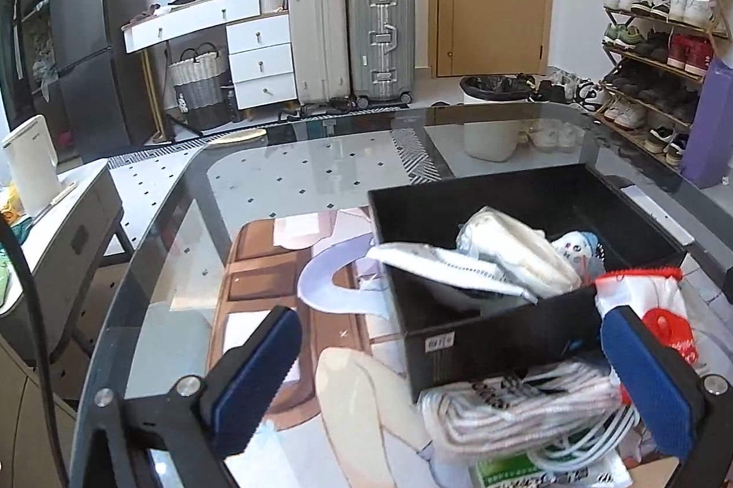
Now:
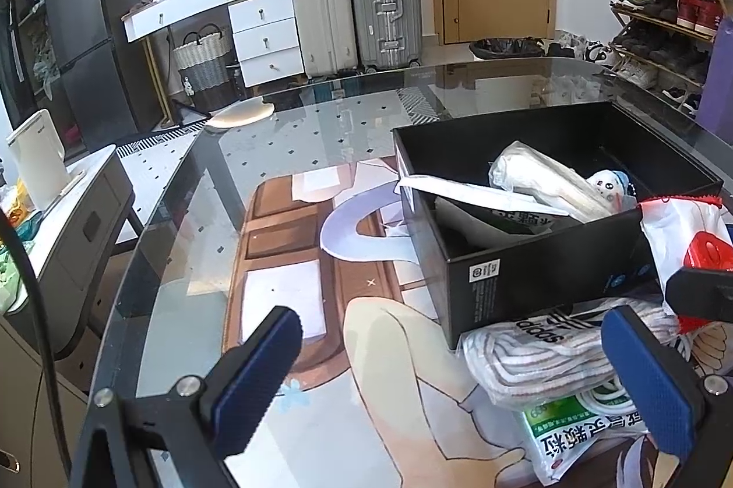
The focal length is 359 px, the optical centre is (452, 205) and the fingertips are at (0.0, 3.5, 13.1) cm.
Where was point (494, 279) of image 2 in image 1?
[450, 349]
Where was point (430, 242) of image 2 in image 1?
[393, 311]
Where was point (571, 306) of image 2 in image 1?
[526, 370]
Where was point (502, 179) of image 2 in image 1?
[468, 246]
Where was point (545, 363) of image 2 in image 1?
[491, 427]
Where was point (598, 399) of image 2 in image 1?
[546, 456]
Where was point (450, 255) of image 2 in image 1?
[407, 329]
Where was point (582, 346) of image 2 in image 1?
[526, 413]
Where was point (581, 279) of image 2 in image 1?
[538, 344]
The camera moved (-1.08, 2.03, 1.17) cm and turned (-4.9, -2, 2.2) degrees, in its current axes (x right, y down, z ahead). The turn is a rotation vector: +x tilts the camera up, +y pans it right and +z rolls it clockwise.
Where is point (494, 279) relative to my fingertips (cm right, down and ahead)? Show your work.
In image 1: (450, 349)
Lens distortion: too large to triangulate
Depth by eye ≈ 14.4 cm
Right of the camera = (x - centre x) × depth / focal length = (494 - 452) × 14.4 / 359 = 1.7 cm
Down from the camera = (y - centre y) × depth / focal length = (279 - 205) × 14.4 / 359 = 3.0 cm
From the fingertips = (right, down, depth) - fingertips = (1.7, 3.0, 14.4) - (0.0, 3.5, 13.1) = (1.7, -0.5, 1.3) cm
Is that point where the fingertips would close? maybe
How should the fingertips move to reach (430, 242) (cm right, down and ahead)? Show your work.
In image 1: (393, 311)
Lens distortion: too large to triangulate
Depth by eye ≈ 15.8 cm
Right of the camera = (x - centre x) × depth / focal length = (430 - 452) × 15.8 / 359 = -1.0 cm
Down from the camera = (y - centre y) × depth / focal length = (242 - 205) × 15.8 / 359 = 1.6 cm
From the fingertips = (right, down, depth) - fingertips = (-1.0, 1.6, 15.8) - (0.0, 3.5, 13.1) = (-1.0, -1.9, 2.7) cm
Is that point where the fingertips would close? no
